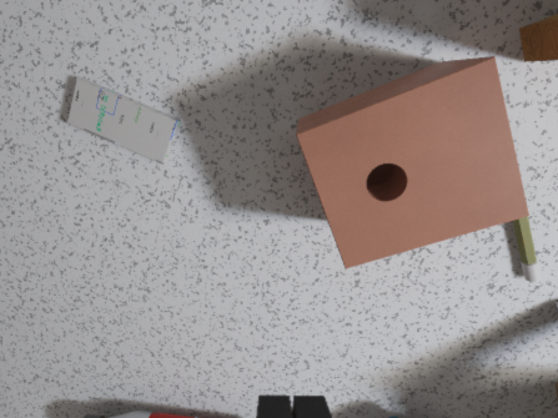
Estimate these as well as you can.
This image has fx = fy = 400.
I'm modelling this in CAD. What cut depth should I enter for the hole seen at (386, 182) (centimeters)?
approx. 3.1 centimeters

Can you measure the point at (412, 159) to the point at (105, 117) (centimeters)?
approx. 19.0 centimeters

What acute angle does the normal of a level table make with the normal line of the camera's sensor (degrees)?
approx. 19 degrees

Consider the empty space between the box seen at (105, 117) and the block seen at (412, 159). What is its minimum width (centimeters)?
approx. 7.7 centimeters

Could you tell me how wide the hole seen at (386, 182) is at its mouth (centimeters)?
approx. 1.9 centimeters

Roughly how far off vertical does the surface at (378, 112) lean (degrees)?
approx. 90 degrees

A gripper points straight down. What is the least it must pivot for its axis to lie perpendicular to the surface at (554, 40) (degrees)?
approx. 90 degrees

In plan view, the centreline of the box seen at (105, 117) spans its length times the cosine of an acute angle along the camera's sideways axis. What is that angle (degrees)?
approx. 24 degrees

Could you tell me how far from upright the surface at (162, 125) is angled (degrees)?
approx. 89 degrees

